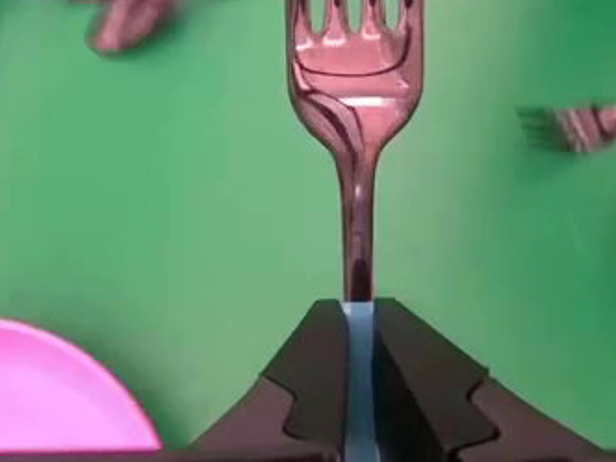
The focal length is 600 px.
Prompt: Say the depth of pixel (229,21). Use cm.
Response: approx. 31.1 cm

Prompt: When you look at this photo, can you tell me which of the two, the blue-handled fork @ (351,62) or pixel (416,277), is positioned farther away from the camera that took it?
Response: pixel (416,277)

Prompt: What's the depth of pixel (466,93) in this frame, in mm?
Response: approx. 282 mm

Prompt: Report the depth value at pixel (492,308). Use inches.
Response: approx. 9.7 in

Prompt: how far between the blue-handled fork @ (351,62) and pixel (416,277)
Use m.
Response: approx. 0.163 m

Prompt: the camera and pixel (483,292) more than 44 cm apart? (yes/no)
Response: no

